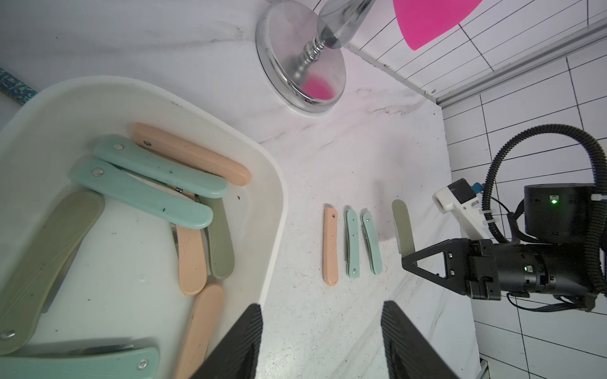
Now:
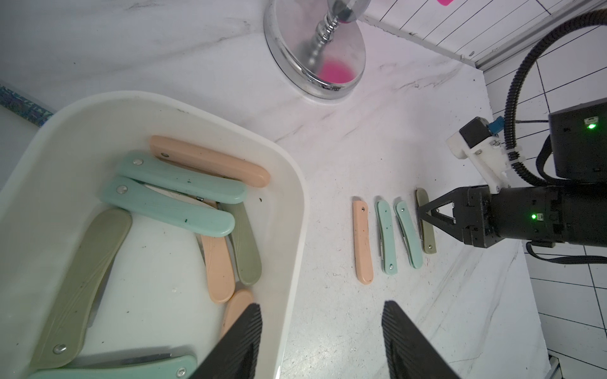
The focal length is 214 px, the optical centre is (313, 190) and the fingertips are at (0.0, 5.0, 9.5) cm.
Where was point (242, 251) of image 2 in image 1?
[217, 245]
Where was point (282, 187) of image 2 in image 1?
[262, 187]
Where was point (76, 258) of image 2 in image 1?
[37, 238]
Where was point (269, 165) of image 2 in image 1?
[252, 165]
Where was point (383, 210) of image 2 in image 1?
[351, 219]
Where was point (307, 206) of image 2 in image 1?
[285, 209]
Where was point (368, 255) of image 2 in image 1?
[334, 258]
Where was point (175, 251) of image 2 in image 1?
[147, 240]
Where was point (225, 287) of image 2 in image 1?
[197, 279]
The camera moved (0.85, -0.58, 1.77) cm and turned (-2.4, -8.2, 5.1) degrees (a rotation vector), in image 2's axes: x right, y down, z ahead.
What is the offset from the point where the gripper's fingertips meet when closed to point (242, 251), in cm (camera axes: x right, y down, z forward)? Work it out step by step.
In image 1: (217, 245)
Lens distortion: small
With the camera's turn undone = (217, 245) rotated by (2.4, 8.2, -5.1) degrees = (257, 240)
Disparity in x = 257 - 242 = 15 px
Pixels from centre = 257 - 313 = -56 px
Depth = (focal length * move right - pixels from centre * move ahead) / disparity = (214 * 0.85 - (-56) * 1.77) / 15 = (181.9 - (-99.12)) / 15 = 281.02 / 15 = 18.7 cm
Right of the camera ~ -6.2 cm
Down from the camera ~ 5.1 cm
From the fingertips = (right, down, depth) - fingertips = (-6.2, 5.1, 18.7) - (0.0, 5.0, 9.5) = (-6.2, 0.1, 9.2) cm
Between the fingers? no
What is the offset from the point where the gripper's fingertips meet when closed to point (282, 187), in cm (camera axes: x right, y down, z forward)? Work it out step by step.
In image 1: (262, 187)
Lens distortion: small
With the camera's turn undone = (262, 187) rotated by (2.4, 8.2, -5.1) degrees = (293, 181)
Disparity in x = 293 - 282 = 11 px
Pixels from centre = 293 - 313 = -20 px
Depth = (focal length * move right - pixels from centre * move ahead) / disparity = (214 * 0.85 - (-20) * 1.77) / 11 = (181.9 - (-35.4)) / 11 = 217.3 / 11 = 19.8 cm
Right of the camera = (x - centre x) * depth / focal length = (282 - 313) * 19.8 / 214 = -2.9 cm
Down from the camera = (y - centre y) * depth / focal length = (187 - 190) * 19.8 / 214 = -0.3 cm
From the fingertips = (right, down, depth) - fingertips = (-2.9, -0.3, 19.8) - (0.0, 5.0, 9.5) = (-2.9, -5.3, 10.3) cm
Between the fingers? no
